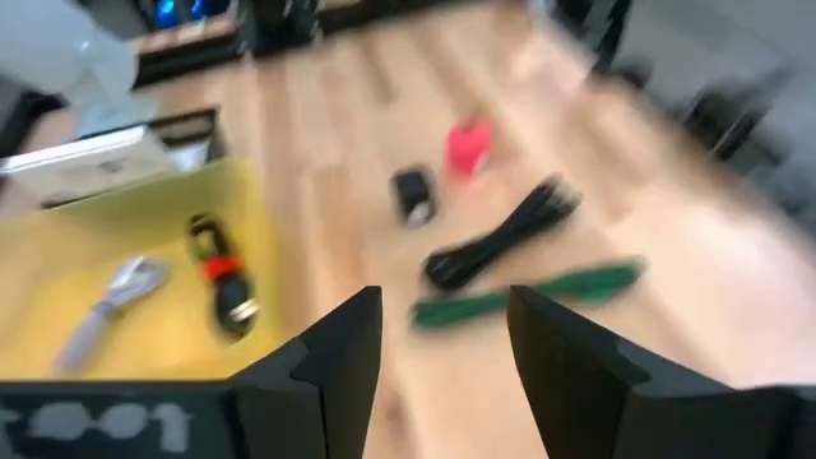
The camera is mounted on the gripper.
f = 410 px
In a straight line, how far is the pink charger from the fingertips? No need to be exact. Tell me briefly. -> The straight-line distance between the gripper tips and the pink charger is 295mm.
